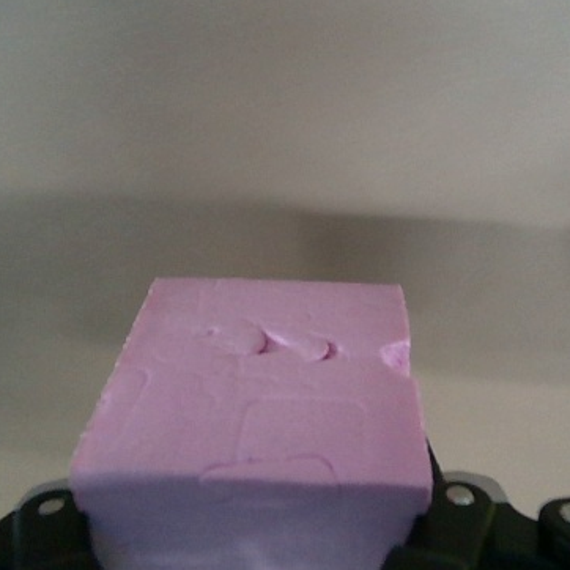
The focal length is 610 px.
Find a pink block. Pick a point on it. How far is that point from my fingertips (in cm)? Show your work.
Where the fingertips would meet: pixel (273, 432), depth ≈ 16.4 cm
Pink block: pixel (252, 447), depth ≈ 10.5 cm
Ahead = object depth − fingertip depth = 10.5 − 16.4 = -5.9 cm
Right of the fingertips ≈ 0.0 cm
Down from the fingertips ≈ -1.9 cm
Straight-line distance = √(ahead² + right² + down²) = √((-5.9)² + 0.0² + (-1.9)²) = 6.2 cm
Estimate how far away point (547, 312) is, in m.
0.209
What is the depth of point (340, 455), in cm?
10.4
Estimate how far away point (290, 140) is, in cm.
18.7
